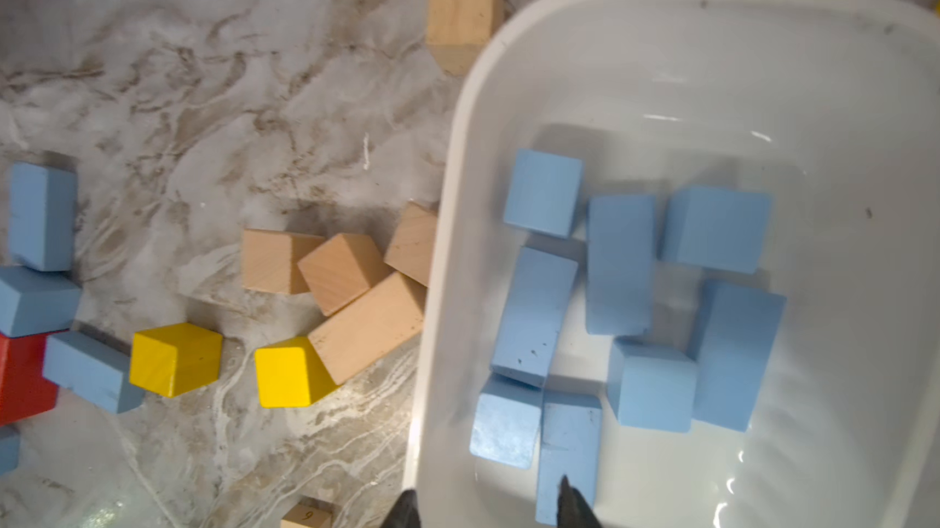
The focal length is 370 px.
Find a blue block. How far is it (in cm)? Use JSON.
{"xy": [740, 313], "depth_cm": 16.1}
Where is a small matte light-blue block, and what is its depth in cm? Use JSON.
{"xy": [547, 174], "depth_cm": 15.3}
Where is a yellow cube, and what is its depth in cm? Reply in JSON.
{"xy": [175, 361], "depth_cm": 20.3}
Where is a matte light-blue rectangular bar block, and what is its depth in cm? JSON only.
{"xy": [543, 275], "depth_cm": 17.2}
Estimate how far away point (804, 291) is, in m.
0.16
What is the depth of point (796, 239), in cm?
16.8
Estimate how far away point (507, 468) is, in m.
0.20
